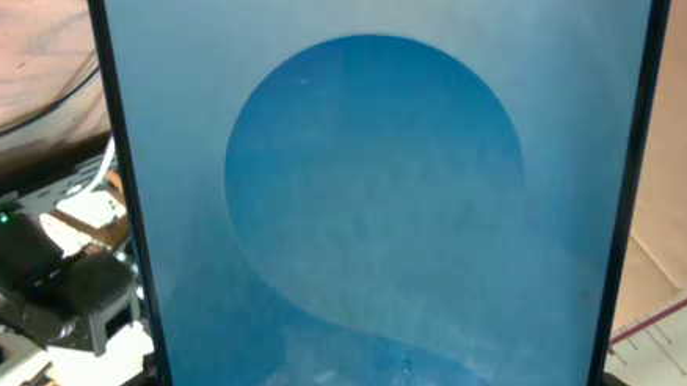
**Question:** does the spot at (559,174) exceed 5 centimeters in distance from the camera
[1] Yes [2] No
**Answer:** 1

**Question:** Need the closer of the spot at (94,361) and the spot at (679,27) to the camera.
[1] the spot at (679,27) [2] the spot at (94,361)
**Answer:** 2

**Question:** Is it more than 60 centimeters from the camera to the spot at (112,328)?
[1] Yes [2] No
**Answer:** 2

